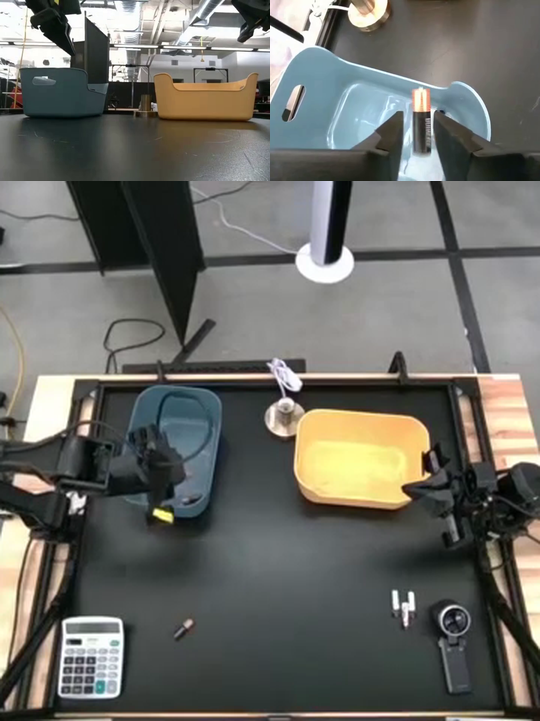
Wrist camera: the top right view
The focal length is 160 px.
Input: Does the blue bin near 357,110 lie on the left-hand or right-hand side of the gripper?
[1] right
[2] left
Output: 2
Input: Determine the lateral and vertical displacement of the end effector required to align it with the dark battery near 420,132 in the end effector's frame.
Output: 0.001 meters right / 0.004 meters down
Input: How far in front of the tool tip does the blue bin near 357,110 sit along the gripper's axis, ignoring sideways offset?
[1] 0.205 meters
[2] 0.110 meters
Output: 1
